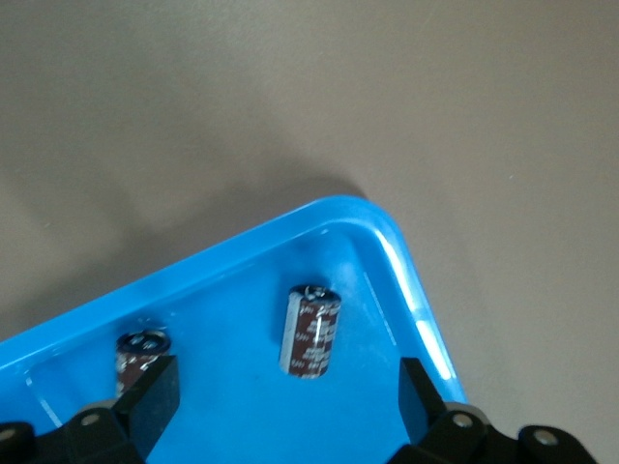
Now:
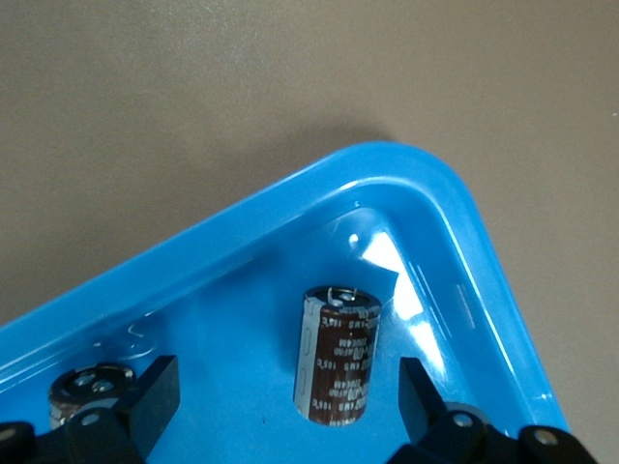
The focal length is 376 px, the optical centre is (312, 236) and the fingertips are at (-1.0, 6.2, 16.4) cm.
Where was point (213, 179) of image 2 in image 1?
[230, 207]
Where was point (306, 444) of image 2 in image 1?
[286, 391]
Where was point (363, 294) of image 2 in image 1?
[329, 292]
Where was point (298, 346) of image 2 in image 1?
[284, 324]
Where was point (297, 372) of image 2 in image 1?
[282, 341]
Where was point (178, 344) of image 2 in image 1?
[199, 320]
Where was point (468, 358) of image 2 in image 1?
[398, 335]
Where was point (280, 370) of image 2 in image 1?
[270, 339]
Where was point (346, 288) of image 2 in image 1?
[319, 286]
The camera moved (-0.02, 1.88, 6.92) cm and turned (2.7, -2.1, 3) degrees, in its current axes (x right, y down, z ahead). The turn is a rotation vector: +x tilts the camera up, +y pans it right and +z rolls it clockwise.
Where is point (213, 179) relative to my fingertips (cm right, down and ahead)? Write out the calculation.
Same point in image 1: (230, 207)
Lens distortion: small
Without the rotation = (230, 207) rotated by (-2.7, 2.1, -3) degrees = (244, 229)
Disparity in y = 229 − 179 = 50 px
Pixels from centre = 229 − 236 = -7 px
Depth = (focal length × move down − pixels from centre × move ahead) / disparity = (376 × 1.88 − (-7) × 6.92) / 50 = (706.88 − (-48.44)) / 50 = 755.32 / 50 = 15.1 cm
Right of the camera = (x − centre x) × depth / focal length = (213 − 312) × 15.1 / 376 = -4.0 cm
Down from the camera = (y − centre y) × depth / focal length = (179 − 236) × 15.1 / 376 = -2.3 cm
Offset = (right, down, depth) − fingertips = (-4.0, -2.3, 15.1) − (-1.0, 6.2, 16.4) = (-3.0, -8.5, -1.3) cm
Would the fingertips close on that exact spot? no
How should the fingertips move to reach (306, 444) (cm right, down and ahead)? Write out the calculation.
Same point in image 1: (286, 391)
Lens distortion: small
Without the rotation = (286, 391) rotated by (-2.7, 2.1, -3) degrees = (308, 413)
Disparity in y = 413 − 444 = -31 px
Pixels from centre = 413 − 236 = 177 px
Depth = (focal length × move down − pixels from centre × move ahead) / disparity = (376 × 1.88 − 177 × 6.92) / (-31) = (706.88 − 1224.84) / (-31) = -517.96 / (-31) = 16.7 cm
Right of the camera = (x − centre x) × depth / focal length = (306 − 312) × 16.7 / 376 = -0.3 cm
Down from the camera = (y − centre y) × depth / focal length = (444 − 236) × 16.7 / 376 = 9.2 cm
Offset = (right, down, depth) − fingertips = (-0.3, 9.2, 16.7) − (-1.0, 6.2, 16.4) = (0.7, 3.0, 0.3) cm
Would the fingertips close on that exact spot? no
